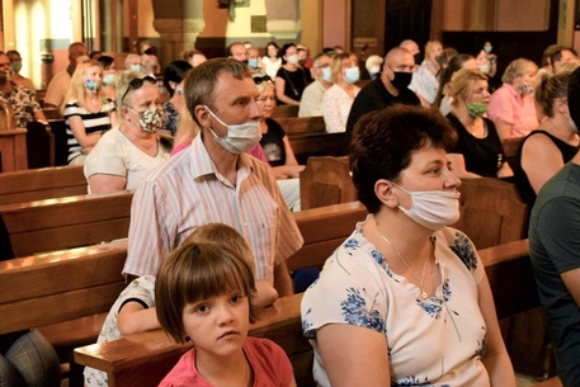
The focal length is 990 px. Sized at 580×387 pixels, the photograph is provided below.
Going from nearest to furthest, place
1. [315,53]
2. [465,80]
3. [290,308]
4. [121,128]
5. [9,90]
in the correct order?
[290,308], [121,128], [465,80], [9,90], [315,53]

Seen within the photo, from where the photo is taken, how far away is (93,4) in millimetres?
16618

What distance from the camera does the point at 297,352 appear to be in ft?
8.29

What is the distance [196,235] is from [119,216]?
7.10 feet

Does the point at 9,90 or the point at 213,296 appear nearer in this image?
the point at 213,296

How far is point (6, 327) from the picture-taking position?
2.87 meters

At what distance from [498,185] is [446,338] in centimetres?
244

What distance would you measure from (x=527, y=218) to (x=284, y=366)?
8.38 feet

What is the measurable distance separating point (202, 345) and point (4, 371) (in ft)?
4.36

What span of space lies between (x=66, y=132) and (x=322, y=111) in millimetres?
2049

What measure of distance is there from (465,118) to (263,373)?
381 cm

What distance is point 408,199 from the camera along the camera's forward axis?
2.30 m

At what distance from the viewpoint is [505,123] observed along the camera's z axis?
7435 millimetres

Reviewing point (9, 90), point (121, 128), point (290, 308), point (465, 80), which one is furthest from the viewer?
point (9, 90)

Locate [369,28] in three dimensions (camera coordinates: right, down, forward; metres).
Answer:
(1.32, -2.72, 16.49)

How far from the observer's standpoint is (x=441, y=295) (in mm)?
2341

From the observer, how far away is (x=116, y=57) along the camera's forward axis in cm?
1583

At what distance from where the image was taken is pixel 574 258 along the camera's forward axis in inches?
109

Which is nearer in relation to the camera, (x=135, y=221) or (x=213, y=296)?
(x=213, y=296)

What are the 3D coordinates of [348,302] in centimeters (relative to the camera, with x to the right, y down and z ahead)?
(13, 24, 218)

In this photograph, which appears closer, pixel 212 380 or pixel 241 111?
pixel 212 380

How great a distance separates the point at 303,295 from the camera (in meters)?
2.47

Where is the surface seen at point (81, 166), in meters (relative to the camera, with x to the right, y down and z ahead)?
(-1.08, -0.14, 5.08)
